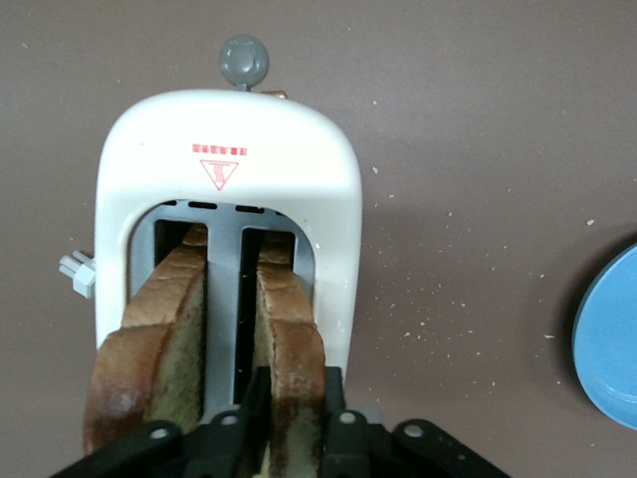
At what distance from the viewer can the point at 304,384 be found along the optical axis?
5.28 inches

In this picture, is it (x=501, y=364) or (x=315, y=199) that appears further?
(x=501, y=364)

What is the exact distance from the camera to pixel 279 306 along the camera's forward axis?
0.516ft

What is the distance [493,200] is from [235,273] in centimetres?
24.7

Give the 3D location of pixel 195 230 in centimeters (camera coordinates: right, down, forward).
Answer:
(-6.8, -0.7, 20.7)

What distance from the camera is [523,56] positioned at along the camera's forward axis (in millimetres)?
310

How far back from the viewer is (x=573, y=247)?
0.342 metres

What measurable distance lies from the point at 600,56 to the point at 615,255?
0.557 feet

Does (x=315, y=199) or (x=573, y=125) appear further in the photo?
(x=573, y=125)

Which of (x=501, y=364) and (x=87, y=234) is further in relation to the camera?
(x=501, y=364)

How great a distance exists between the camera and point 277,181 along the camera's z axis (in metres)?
0.171

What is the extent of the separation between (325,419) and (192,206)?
0.363ft

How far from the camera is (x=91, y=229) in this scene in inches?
13.45

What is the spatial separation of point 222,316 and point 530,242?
281 mm

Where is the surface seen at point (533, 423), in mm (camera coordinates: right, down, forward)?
(211, 179, 379)

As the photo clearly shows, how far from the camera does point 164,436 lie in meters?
0.108

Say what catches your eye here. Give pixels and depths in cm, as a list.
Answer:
- white toaster (231,169): 17.0 cm

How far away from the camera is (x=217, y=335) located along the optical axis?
0.632 feet
